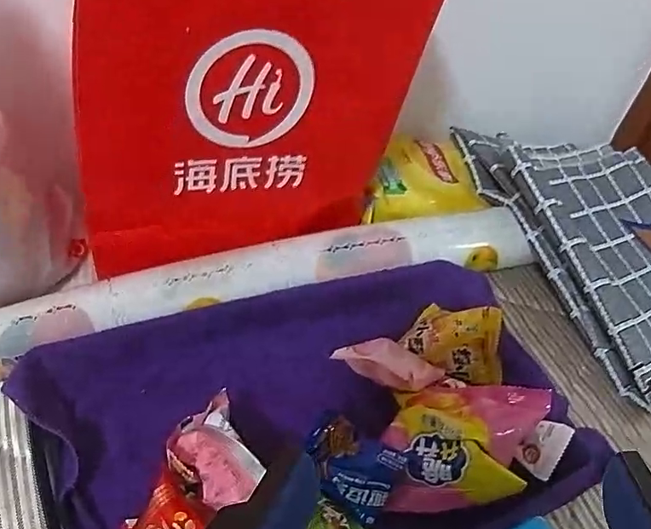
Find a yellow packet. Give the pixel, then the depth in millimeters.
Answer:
(423, 177), 493 millimeters

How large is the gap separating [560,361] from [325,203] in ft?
0.793

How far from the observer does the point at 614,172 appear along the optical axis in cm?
55.5

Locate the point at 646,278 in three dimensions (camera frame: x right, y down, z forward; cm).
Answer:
(33.3, 0.8, 47.7)

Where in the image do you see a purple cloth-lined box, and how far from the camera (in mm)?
(175,373), 341 mm

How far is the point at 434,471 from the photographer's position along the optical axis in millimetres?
273

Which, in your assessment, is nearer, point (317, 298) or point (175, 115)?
point (175, 115)

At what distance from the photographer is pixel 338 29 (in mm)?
311

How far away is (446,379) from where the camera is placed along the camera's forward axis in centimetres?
35.2

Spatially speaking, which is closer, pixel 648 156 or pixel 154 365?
pixel 154 365

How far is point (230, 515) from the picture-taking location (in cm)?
8.8

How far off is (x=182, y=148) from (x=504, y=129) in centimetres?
41.1

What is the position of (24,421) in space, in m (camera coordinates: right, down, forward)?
(-0.208, 0.093, 0.299)

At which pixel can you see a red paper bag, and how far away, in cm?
(254,84), 32.4 cm

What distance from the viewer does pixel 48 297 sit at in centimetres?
31.6

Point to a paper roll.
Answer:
[175,287]

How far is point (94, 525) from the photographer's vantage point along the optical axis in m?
0.252

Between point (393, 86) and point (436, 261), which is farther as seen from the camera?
point (436, 261)

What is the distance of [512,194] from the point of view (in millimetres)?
493

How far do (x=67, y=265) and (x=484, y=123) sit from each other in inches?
18.28

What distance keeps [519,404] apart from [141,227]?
288 mm
